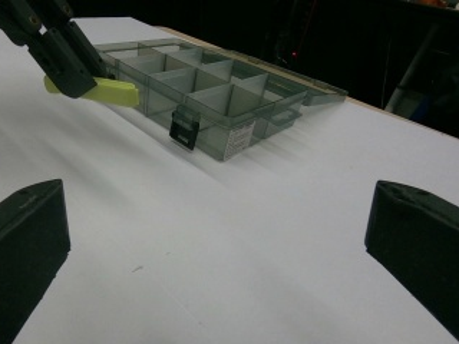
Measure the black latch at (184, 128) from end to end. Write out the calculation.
True size ≈ 3.1 cm
Edge pixels: (182, 144), (188, 107)
Size in pixels = sqrt((188 - 182)^2 + (144 - 107)^2) = 37 px
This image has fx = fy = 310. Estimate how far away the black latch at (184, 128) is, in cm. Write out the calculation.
Distance = focal length * true size / size in pixels = 310 * 3.1 / 37 = 26.0 cm
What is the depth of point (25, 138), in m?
0.245
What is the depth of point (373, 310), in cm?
16.1
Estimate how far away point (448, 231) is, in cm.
6.4
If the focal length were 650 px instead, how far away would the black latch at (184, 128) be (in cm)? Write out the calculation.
Distance = focal length * true size / size in pixels = 650 * 3.1 / 37 = 54.5 cm
